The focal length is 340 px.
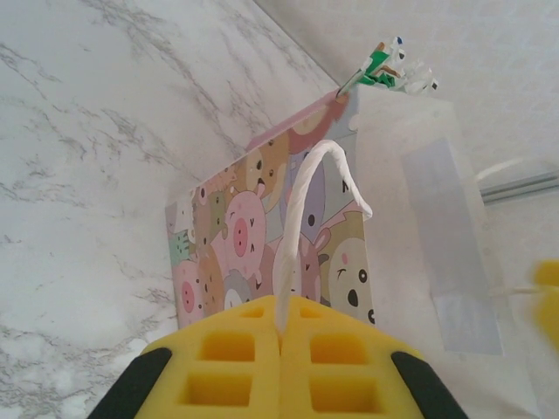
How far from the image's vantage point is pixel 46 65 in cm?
32.4

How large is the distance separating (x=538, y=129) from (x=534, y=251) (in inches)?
11.19

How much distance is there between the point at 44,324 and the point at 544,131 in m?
0.891

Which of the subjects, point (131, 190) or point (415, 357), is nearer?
point (415, 357)

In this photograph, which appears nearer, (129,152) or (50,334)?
(50,334)

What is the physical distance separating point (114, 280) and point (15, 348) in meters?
0.087

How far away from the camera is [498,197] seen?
89.4 cm

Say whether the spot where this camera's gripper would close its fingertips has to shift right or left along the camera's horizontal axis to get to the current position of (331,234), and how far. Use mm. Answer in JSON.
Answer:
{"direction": "right", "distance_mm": 26}

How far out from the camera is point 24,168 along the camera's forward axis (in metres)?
0.293

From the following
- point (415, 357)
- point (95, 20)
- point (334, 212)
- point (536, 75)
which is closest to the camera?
point (415, 357)

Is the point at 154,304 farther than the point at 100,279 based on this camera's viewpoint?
Yes

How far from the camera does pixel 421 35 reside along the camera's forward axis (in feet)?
1.889

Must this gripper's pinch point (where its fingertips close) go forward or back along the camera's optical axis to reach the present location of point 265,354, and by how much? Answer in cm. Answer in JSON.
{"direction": "back", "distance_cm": 3.3}

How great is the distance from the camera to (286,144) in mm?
221

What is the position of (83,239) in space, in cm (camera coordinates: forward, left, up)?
(31.1, 17.9, -2.8)

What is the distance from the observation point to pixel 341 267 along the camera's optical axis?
164 mm

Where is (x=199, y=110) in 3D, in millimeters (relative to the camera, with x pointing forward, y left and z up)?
(433, 100, 125)

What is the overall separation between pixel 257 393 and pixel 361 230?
0.115m

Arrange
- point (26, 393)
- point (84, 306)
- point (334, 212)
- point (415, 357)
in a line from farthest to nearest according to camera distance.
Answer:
point (84, 306) > point (26, 393) > point (334, 212) > point (415, 357)

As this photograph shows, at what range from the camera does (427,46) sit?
1.943 ft

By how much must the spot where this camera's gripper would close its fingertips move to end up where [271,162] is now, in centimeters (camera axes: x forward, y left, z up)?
(13.5, 0.6, 6.1)

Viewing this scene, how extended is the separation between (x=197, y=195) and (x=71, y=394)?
0.195 m

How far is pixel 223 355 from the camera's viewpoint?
7.2 cm

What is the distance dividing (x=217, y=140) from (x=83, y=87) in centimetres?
15.8

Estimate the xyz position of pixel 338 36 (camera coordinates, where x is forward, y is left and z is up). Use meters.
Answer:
(0.613, -0.110, 0.312)

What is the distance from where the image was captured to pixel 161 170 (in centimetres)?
37.8

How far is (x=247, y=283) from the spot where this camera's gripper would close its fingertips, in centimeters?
14.7
